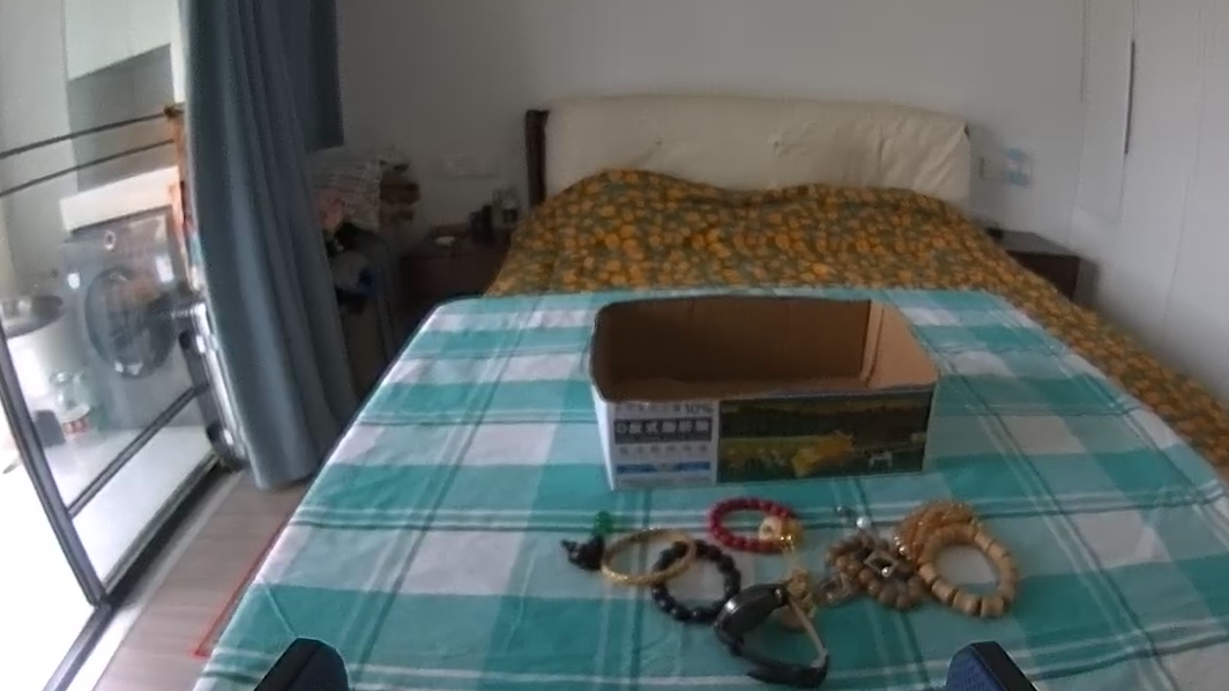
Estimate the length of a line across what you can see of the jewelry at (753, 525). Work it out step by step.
Physical span: about 7.0 cm
Edges: (706, 525), (801, 525)
Span in the image = 801 - 706 = 95 px
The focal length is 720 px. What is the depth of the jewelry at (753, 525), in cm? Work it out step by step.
Distance from the camera = focal length * physical span / span in the image = 720 * 7.0 / 95 = 53.1 cm
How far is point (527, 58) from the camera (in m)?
2.432
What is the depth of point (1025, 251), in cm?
249.5
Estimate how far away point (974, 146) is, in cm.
258.1
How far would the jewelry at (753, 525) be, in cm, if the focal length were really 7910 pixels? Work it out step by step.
Distance from the camera = focal length * physical span / span in the image = 7910 * 7.0 / 95 = 582.8 cm
